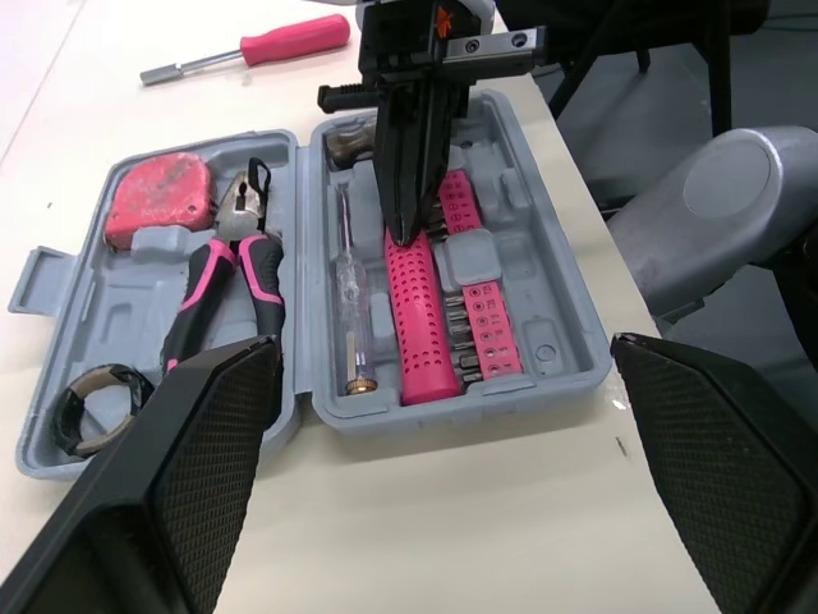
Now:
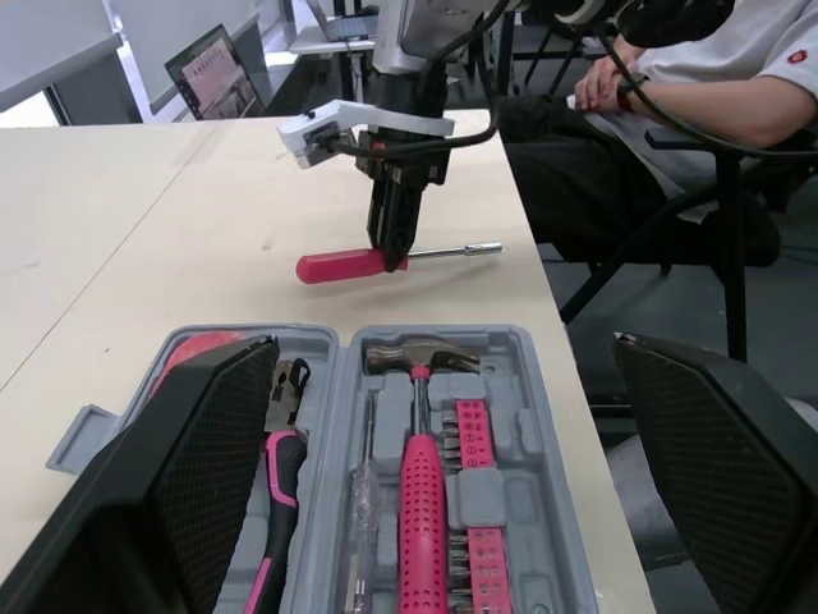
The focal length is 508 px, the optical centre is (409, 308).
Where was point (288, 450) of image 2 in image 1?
[262, 253]
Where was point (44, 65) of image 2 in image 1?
out of view
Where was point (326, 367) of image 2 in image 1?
[288, 170]
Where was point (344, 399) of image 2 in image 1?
[312, 195]
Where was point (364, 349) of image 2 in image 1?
[326, 143]
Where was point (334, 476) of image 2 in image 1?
[315, 269]
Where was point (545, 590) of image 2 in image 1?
[549, 332]
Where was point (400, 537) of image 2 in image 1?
[393, 311]
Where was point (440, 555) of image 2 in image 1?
[435, 318]
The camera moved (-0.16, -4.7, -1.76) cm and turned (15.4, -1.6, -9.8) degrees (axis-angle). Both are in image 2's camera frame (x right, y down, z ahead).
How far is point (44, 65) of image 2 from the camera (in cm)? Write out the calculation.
Same point in image 1: out of view, so can't triangulate
Depth by eye ≈ 86.4 cm
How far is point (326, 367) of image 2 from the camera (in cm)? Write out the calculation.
Same point in image 1: (288, 170)
Lens distortion: small
Corrected for the turn = (288, 170) rotated by (-15.4, 1.6, 9.8) degrees = (320, 293)
Disparity in y = 293 - 367 = -74 px
Pixels from centre = 293 - 308 = -15 px
Depth = (focal length × move down - pixels from centre × move ahead) / disparity = (508 × (-4.7) - (-15) × (-1.76)) / (-74) = (-2387.6 - 26.4) / (-74) = -2414 / (-74) = 32.6 cm
